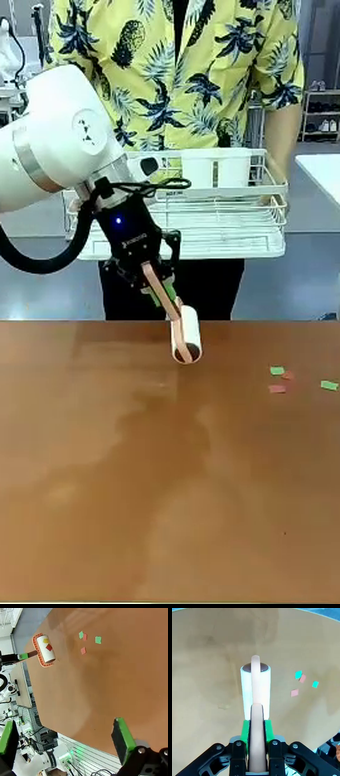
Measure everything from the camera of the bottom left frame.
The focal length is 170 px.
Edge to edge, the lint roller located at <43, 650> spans 6.0 centimeters.
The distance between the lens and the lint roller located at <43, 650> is 65.2 centimeters.
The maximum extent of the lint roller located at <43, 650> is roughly 13.6 centimeters.
